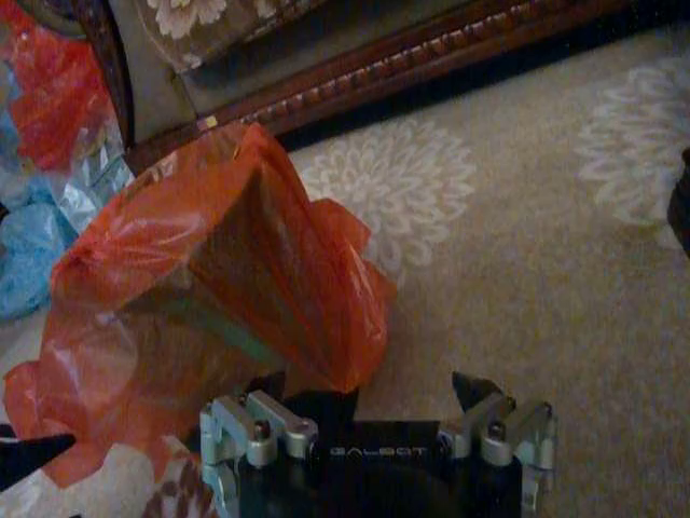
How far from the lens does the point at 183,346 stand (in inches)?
11.20

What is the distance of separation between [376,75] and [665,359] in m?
0.60

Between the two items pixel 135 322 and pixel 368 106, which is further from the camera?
pixel 368 106

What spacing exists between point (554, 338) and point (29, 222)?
128.6 cm

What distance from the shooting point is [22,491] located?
1.911ft

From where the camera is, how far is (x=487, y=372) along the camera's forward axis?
0.41 metres

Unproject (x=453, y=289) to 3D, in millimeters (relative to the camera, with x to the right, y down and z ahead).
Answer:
(150, 25, 502)

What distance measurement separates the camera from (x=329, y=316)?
0.36 metres

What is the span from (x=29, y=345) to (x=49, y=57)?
0.62 m

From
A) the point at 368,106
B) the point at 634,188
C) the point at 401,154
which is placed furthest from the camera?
the point at 368,106

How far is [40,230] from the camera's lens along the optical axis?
3.188 feet

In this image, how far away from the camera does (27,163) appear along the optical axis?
3.326ft

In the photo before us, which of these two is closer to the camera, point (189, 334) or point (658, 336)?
point (189, 334)

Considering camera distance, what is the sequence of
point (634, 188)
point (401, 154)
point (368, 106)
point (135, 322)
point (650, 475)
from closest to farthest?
point (135, 322) → point (650, 475) → point (634, 188) → point (401, 154) → point (368, 106)

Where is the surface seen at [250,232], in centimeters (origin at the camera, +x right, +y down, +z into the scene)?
(-8.3, -2.2, 30.0)

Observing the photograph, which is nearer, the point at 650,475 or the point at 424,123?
the point at 650,475

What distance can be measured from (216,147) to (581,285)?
1.463ft

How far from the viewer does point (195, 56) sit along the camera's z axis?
715mm

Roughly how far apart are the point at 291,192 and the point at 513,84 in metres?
0.63

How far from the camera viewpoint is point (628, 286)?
0.41 m

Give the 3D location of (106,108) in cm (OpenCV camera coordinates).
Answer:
(-68.9, -33.8, 99.2)

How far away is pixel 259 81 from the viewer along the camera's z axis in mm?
808
